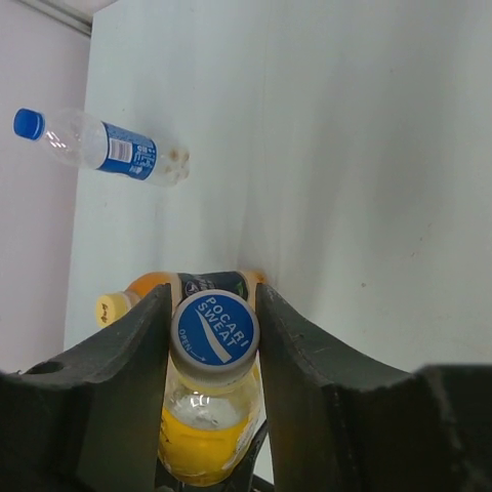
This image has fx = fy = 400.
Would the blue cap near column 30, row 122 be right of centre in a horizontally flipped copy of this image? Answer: Yes
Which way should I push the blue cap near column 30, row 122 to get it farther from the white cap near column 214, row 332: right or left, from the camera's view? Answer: Left
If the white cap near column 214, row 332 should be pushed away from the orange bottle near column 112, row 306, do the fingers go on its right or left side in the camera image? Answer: Left
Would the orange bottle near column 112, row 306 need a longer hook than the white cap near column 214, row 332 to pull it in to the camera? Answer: Yes
